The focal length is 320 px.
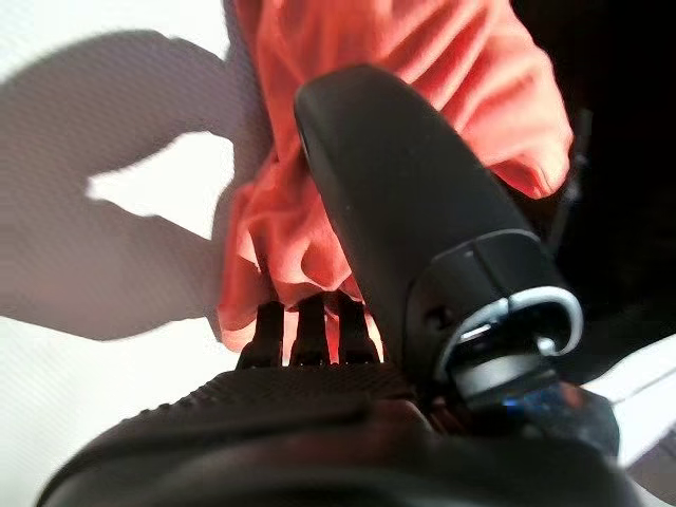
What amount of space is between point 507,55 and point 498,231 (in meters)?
0.09

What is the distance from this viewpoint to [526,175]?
0.12 metres

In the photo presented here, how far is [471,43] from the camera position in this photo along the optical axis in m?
0.10

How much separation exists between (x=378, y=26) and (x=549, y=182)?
79 mm

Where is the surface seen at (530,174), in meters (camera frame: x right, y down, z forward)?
(0.070, -0.026, 0.114)

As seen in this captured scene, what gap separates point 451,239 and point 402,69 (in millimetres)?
73

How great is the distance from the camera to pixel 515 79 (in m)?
0.11

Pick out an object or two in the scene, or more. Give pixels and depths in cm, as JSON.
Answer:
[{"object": "red garment", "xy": [423, 63], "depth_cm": 10.3}]

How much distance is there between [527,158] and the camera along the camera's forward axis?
11.2 centimetres

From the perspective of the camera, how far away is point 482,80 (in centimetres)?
10.6

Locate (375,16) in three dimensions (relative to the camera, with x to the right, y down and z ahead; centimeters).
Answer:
(1.4, -7.3, 10.3)

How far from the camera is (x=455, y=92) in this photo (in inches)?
4.23

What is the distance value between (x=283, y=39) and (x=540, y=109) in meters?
0.09

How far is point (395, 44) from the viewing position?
4.05 inches

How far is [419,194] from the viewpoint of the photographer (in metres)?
0.06
